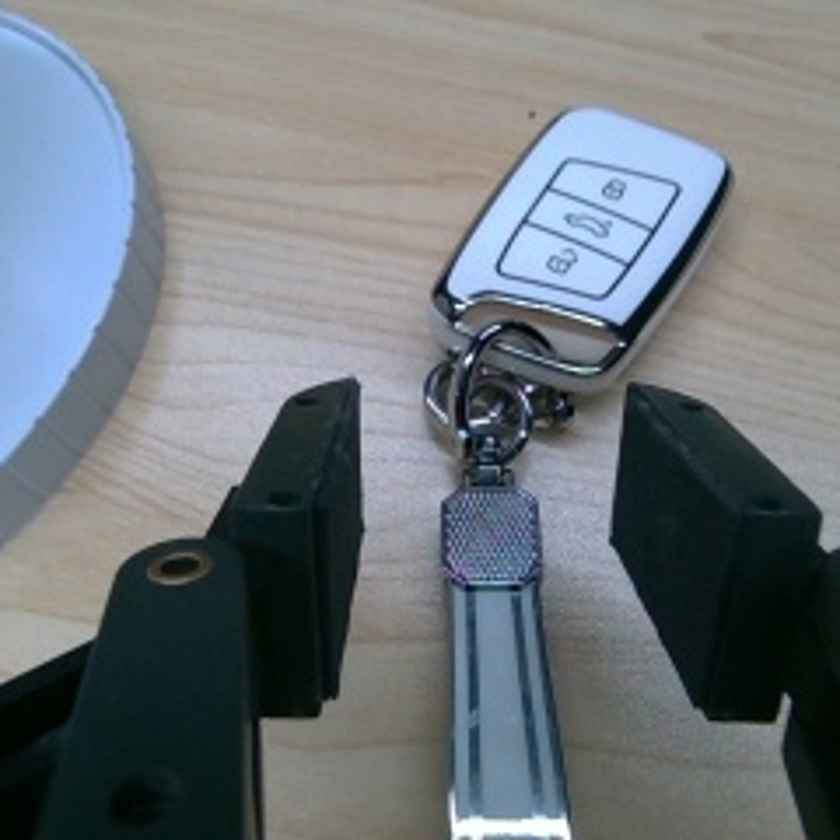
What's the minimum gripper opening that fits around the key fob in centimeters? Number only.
3.8
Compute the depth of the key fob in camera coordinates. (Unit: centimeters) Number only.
13.6
